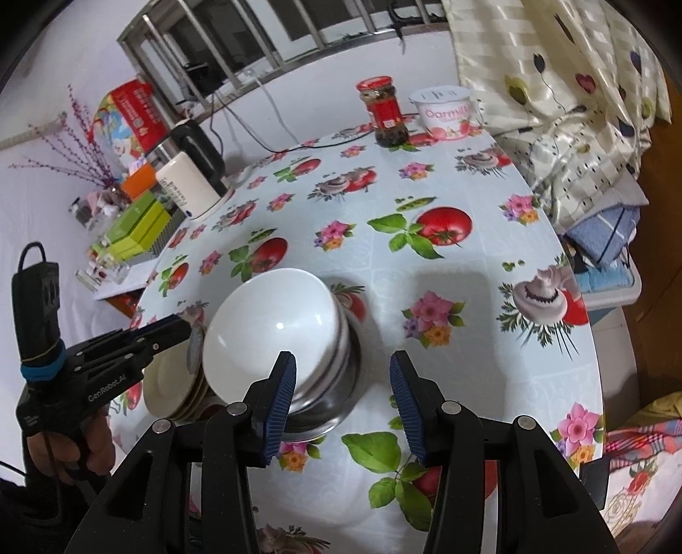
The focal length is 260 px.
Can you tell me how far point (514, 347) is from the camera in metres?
0.18

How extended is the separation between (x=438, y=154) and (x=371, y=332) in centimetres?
32.3

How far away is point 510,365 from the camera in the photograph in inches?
6.87

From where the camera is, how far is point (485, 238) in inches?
9.84

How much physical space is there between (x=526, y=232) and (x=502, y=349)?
14.0 cm

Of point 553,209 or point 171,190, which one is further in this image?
point 171,190

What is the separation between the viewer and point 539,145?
35.0 centimetres

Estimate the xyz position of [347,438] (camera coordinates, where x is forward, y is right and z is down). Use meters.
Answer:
(0.194, 0.006, 0.124)

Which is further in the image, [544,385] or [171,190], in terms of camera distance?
[171,190]

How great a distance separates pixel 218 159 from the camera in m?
0.48

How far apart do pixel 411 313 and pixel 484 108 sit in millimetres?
546

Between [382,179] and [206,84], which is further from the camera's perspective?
[206,84]

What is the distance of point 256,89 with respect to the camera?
567 mm

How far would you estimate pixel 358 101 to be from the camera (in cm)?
57.7

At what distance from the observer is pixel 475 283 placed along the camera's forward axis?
0.23 metres

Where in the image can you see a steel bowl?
(337,401)

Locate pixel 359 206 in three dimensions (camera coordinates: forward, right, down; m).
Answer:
(0.359, 0.028, -0.118)

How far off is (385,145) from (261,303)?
39.6 centimetres
